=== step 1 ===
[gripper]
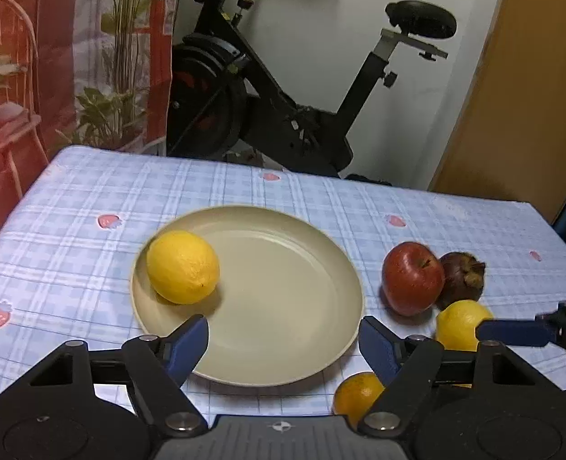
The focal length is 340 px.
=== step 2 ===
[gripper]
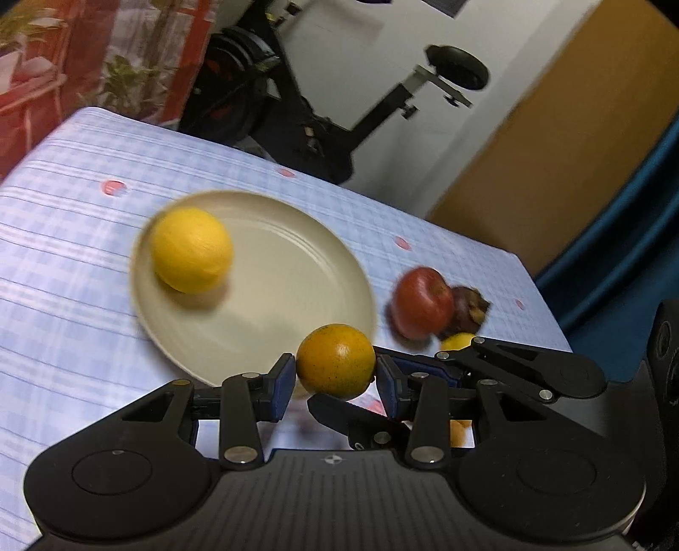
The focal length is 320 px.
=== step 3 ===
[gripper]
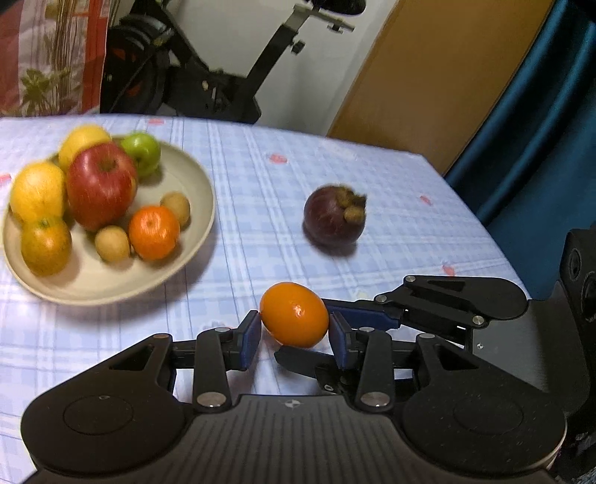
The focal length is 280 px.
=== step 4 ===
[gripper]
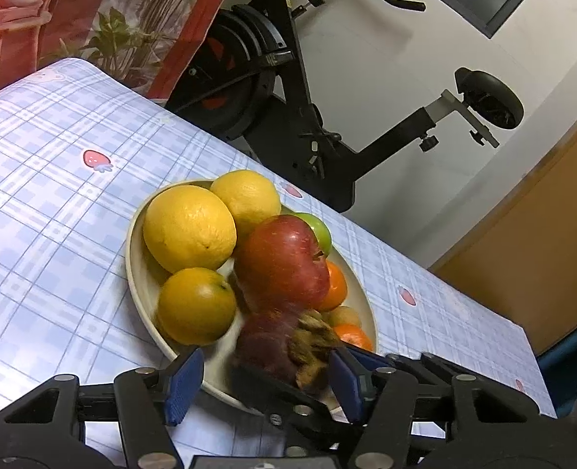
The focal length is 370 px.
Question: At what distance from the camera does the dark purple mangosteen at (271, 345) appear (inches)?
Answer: 6.9 in.

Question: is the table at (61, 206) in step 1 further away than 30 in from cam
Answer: No.

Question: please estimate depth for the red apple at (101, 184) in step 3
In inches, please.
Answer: 6.0 in.

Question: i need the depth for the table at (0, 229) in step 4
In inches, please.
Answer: 6.7 in.

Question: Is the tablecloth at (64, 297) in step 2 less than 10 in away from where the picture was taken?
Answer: Yes.

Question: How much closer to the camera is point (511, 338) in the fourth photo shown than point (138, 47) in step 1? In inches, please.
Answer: 10.2 in.

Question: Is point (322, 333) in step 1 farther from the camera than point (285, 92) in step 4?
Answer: No.

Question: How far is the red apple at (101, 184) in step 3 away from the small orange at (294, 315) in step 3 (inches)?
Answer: 6.0 in.

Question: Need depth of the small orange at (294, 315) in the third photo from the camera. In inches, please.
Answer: 5.6 in.

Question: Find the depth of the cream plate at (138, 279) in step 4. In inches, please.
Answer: 7.3 in.

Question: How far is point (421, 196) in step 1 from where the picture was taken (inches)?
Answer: 19.3 in.

